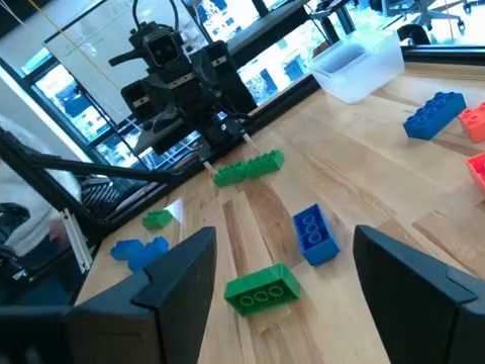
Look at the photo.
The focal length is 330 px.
Packing a shelf left to right in the order shown in the photo, does the green block near <268, 288> go in before or after the blue block near <444, 107>?
Answer:
before
Which is horizontally closer to the left edge of the image, the green block near <268, 288> or the blue block near <444, 107>?
Answer:
the green block
Cropping away the upper part of the picture bit by bit, which of the green block near <268, 288> or the blue block near <444, 107> is the last to remain?
Answer:
the green block
